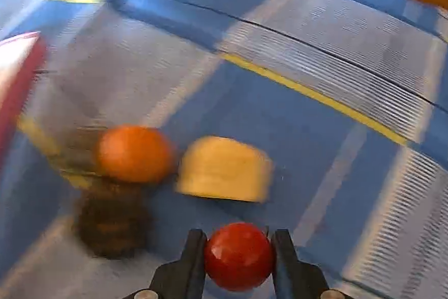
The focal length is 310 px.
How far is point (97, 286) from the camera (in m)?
0.166
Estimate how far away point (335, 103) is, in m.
0.229
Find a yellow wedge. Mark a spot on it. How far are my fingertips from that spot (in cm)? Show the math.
Where the fingertips would meet: at (241, 240), depth ~ 12.9 cm
Yellow wedge: at (224, 169), depth ~ 18.1 cm
Ahead = object depth - fingertip depth = 18.1 - 12.9 = 5.2 cm
Right of the fingertips ~ -0.9 cm
Down from the fingertips ~ -2.7 cm
Straight-line distance = sqrt(ahead**2 + right**2 + down**2) = sqrt(5.2**2 + (-0.9)**2 + (-2.7)**2) = 5.9 cm
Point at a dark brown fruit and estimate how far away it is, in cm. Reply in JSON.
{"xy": [112, 224], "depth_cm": 16.4}
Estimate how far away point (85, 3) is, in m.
0.325
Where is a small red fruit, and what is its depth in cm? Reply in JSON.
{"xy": [239, 256], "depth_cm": 10.3}
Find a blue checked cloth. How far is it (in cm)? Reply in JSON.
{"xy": [346, 156], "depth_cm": 20.7}
